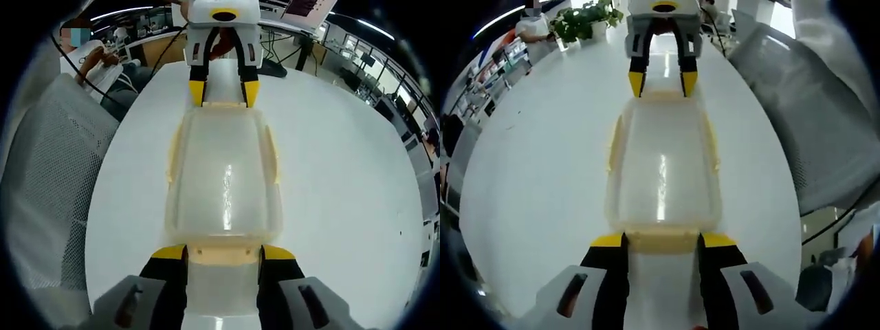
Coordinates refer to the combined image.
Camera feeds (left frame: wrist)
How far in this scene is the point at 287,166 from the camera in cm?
16.3

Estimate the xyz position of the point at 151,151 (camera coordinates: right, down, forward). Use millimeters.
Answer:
(-90, -31, 169)

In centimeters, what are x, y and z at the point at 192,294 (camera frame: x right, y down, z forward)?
(-2.7, 11.4, 10.1)

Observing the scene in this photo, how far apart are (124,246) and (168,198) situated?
7.7 cm

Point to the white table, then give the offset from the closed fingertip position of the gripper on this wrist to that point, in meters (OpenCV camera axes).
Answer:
(343, 172), offset (0.177, -0.060, 0.034)

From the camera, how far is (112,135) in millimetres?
192

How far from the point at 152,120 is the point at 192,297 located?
235 mm

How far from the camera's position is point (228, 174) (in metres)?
0.153

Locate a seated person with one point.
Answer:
(96, 62)

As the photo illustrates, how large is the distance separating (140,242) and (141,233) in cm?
1.1

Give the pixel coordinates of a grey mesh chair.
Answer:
(48, 172)

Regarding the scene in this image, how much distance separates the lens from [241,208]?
0.447ft

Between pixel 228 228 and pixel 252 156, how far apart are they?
84 millimetres

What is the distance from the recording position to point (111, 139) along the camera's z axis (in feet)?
0.620

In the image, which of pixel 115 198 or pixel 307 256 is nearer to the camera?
pixel 307 256

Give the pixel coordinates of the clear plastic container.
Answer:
(224, 175)

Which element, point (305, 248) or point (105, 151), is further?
point (105, 151)

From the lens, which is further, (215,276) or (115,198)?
(115,198)

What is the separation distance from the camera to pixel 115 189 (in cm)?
14.5

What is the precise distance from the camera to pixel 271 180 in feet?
0.490

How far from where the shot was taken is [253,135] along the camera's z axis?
7.07 inches
